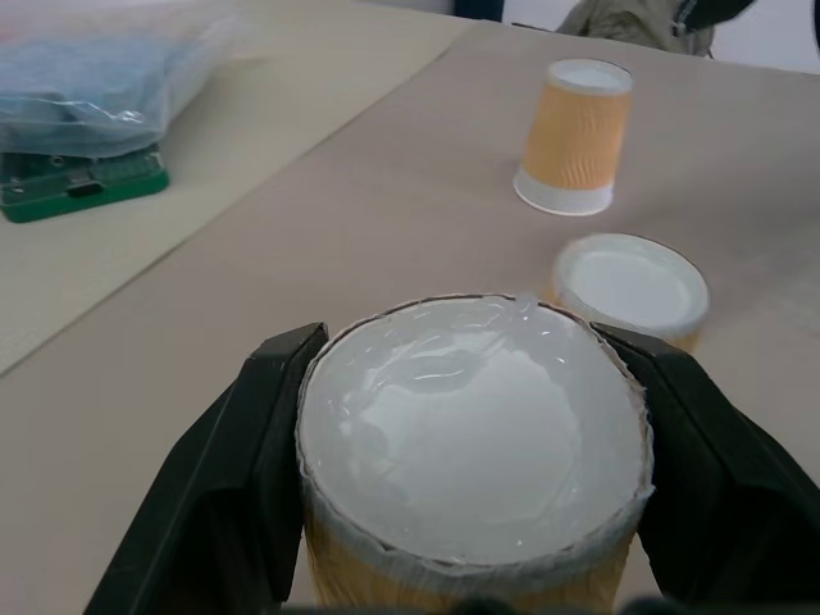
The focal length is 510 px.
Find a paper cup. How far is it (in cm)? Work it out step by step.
Pixel: (565, 178)
Opposite edges: (558, 213), (589, 59)
Apparent size = sqrt((589 - 558)**2 + (213 - 59)**2) = 157 px
Physical size ~ 10.0 cm
Distance from the camera = focal length * physical size / apparent size = 510 * 10.0 / 157 = 32.5 cm
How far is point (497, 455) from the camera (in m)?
0.067
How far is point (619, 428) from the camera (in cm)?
6.6
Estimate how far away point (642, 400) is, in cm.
6.9
